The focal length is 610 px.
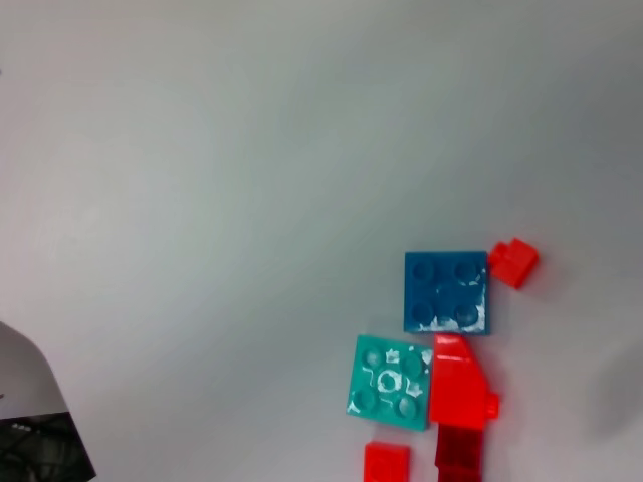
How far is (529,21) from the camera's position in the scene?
0.247m

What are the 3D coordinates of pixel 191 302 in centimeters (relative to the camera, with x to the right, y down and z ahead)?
(-6.3, 2.7, 28.0)

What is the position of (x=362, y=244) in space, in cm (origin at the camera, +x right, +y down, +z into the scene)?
(1.5, 0.0, 25.6)

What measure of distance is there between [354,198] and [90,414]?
6.35 inches

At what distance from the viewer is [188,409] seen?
0.892 feet

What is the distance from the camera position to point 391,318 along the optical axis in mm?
246

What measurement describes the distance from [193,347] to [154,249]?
0.053 metres

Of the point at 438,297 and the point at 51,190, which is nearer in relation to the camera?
the point at 438,297

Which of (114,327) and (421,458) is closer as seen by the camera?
(421,458)

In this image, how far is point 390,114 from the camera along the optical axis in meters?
0.262

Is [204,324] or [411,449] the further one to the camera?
[204,324]

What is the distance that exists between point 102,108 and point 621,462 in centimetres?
28.1

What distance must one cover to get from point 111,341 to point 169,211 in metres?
0.068

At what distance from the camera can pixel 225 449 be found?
0.262 metres

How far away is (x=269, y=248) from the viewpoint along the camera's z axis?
271mm

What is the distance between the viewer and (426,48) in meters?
0.261

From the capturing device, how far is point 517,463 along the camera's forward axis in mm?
221

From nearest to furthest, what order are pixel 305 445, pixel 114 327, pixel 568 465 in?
pixel 568 465 < pixel 305 445 < pixel 114 327

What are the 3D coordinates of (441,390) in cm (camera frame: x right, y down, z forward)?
(4.1, 5.2, 22.1)

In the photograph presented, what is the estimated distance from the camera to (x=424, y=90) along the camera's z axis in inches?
10.15

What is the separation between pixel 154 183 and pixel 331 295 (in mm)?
109

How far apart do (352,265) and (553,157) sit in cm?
9.0

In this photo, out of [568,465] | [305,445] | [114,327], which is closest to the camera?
[568,465]
